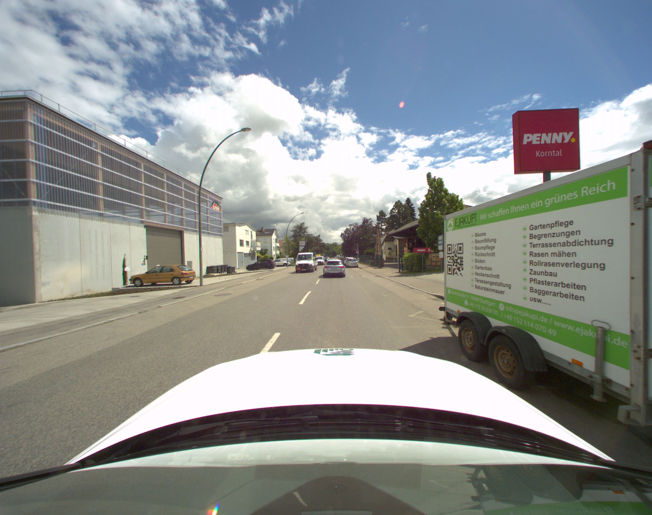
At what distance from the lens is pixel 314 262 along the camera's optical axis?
29.4 metres

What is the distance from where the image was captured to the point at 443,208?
2011 cm

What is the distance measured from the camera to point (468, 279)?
13.1ft

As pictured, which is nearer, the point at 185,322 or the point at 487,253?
the point at 487,253

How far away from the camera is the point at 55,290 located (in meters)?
16.2

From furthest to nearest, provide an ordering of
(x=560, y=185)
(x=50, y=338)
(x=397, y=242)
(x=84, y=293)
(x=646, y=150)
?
(x=397, y=242), (x=84, y=293), (x=50, y=338), (x=560, y=185), (x=646, y=150)

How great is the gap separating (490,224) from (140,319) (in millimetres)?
8688

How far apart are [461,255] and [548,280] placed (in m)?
1.63

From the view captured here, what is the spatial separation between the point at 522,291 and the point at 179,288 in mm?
17373

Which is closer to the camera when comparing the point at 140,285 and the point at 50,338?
the point at 50,338

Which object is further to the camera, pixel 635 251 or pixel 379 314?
pixel 379 314

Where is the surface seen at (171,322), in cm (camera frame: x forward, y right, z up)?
(640, -418, -171)

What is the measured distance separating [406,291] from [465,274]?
7346mm

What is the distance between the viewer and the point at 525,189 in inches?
110

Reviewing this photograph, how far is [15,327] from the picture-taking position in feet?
21.9

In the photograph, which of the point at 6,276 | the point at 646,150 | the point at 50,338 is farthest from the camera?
the point at 6,276

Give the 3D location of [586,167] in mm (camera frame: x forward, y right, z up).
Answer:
(2124, 2225, 760)

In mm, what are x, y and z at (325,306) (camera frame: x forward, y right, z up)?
(7786, -162, -1588)

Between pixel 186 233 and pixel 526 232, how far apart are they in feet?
116

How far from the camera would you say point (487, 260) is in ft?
11.4

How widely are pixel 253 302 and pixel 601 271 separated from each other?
8864 mm

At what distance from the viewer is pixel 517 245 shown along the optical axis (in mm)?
2948

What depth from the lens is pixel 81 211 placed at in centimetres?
1797
